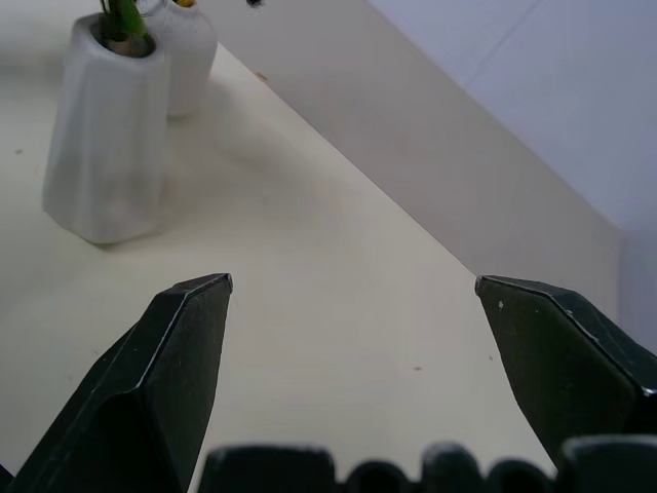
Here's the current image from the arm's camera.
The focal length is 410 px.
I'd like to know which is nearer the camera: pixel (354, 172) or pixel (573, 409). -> Pixel (573, 409)
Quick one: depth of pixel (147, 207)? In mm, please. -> 294 mm
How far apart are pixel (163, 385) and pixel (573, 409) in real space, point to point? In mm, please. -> 68 mm
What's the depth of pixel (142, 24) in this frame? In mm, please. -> 223 mm
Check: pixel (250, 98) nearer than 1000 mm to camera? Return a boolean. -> True
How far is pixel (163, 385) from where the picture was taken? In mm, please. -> 63 mm
